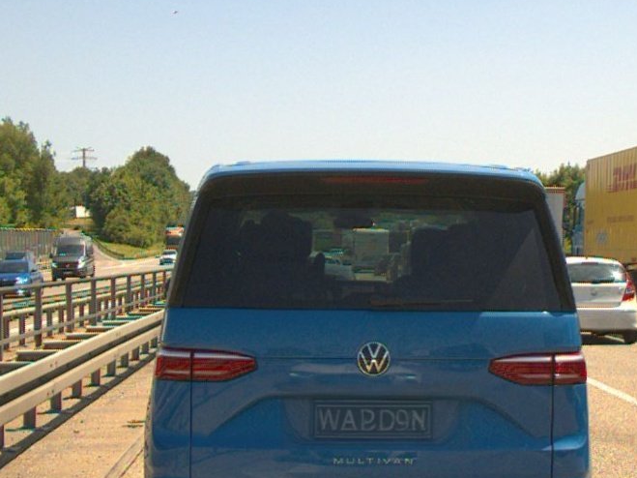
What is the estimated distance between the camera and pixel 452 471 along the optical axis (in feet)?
20.0

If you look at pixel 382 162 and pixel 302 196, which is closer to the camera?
pixel 302 196

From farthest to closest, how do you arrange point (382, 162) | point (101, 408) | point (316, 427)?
point (101, 408) > point (382, 162) > point (316, 427)

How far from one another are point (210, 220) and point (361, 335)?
75 cm

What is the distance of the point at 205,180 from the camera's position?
20.3ft

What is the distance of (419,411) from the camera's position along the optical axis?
6.20 m

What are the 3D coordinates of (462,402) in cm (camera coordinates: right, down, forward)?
(57, 62, 619)

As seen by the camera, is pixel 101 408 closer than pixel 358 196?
No

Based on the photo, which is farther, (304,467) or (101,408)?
(101,408)

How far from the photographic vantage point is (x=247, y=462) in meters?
6.12

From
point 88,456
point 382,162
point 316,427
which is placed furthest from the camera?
point 88,456

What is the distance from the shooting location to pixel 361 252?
619 cm

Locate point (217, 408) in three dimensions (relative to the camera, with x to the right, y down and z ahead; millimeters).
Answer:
(-401, 639, 6164)

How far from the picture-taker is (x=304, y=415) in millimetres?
6107

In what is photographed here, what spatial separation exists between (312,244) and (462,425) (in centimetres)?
91

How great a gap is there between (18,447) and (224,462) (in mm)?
5388

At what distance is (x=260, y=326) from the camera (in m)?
6.10

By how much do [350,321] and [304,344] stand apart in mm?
198

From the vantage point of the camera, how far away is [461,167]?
619 cm

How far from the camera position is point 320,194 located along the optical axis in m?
6.30

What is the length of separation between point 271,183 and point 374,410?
3.12ft

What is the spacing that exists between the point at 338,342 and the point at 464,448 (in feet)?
2.07

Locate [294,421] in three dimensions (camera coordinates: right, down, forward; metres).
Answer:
(-0.10, 0.68, 6.15)
